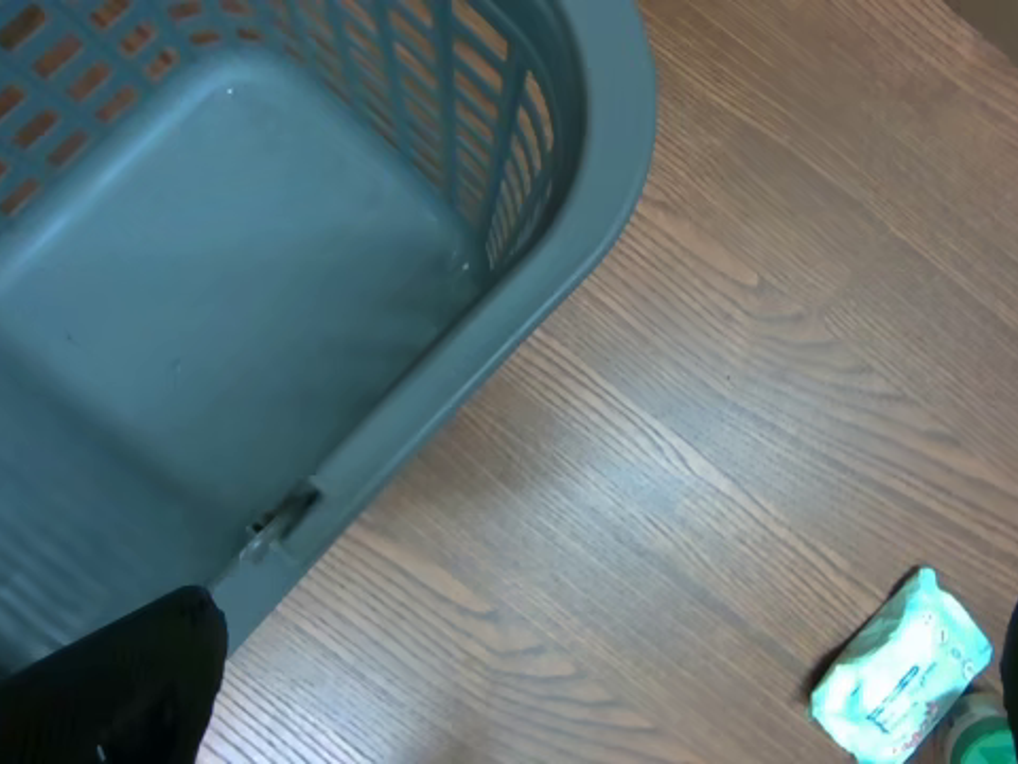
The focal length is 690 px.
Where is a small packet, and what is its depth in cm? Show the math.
Pixel: (900, 675)
Opposite edges: (859, 634), (948, 710)
Span in pixels = sqrt((948 - 859)^2 + (710 - 634)^2) = 117 px
Real span ≈ 7.3 cm
Depth = focal length * real span / span in pixels = 690 * 7.3 / 117 = 43.1 cm
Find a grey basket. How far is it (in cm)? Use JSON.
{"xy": [270, 200], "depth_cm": 43.6}
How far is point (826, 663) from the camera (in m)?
0.469
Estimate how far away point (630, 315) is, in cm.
46.6
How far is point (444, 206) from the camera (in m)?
0.437
